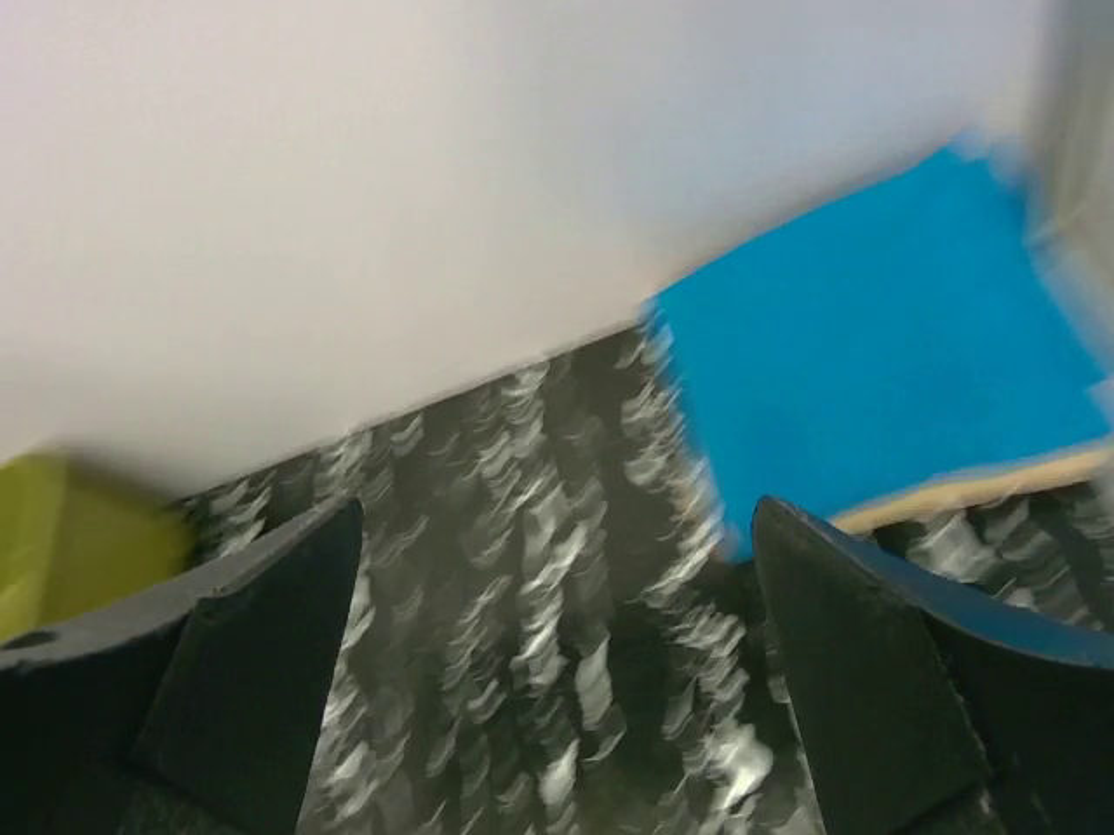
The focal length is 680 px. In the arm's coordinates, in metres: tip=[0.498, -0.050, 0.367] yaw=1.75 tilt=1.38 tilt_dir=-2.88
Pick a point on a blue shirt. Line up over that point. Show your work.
Blue shirt: at (888, 357)
Spot straight below the gripper: (772, 691)
Gap right in the image ≈ 0.108 m
Gap up in the image ≈ 0.189 m
Image right, in the arm's axes = (cos(yaw), sin(yaw)) = (cos(1.75), sin(1.75)) = (-0.178, 0.984)
Image up, in the arm's axes = (-sin(yaw), cos(yaw)) = (-0.984, -0.178)
Move = gap right * image right + gap up * image up = 0.108 * (-0.178, 0.984) + 0.189 * (-0.984, -0.178) = (-0.205, 0.073) m
Target = tip + move = (0.498, -0.050) + (-0.205, 0.073) = (0.293, 0.023) m
Distance to move = sqrt((-0.205)^2 + 0.073^2) = 0.218 m
Lined up before the move (within 0.02 m)? 0.218 >= 0.02, so no
